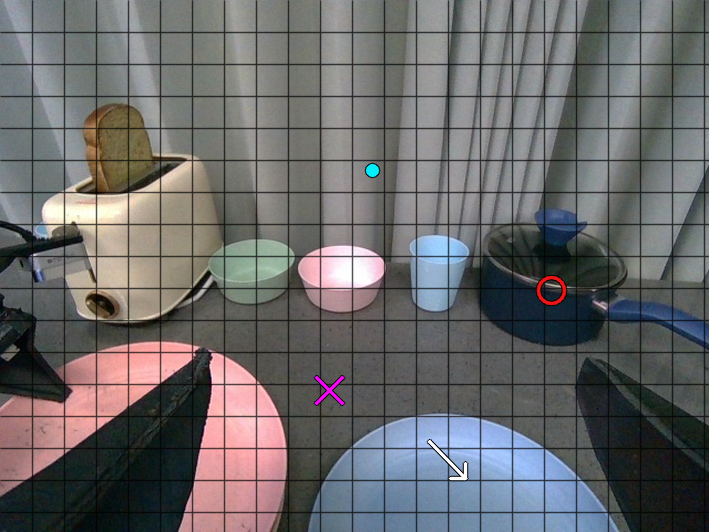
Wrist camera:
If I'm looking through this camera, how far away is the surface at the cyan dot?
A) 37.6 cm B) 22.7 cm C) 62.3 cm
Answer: C) 62.3 cm
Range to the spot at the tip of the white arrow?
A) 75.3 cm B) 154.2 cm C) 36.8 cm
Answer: C) 36.8 cm
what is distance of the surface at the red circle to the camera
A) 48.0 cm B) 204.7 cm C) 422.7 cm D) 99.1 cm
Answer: A) 48.0 cm
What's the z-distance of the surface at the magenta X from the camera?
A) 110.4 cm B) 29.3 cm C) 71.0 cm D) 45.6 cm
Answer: D) 45.6 cm
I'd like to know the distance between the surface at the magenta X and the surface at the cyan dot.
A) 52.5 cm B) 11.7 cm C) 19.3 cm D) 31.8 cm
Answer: D) 31.8 cm
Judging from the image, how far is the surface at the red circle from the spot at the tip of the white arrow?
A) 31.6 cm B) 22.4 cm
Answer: B) 22.4 cm
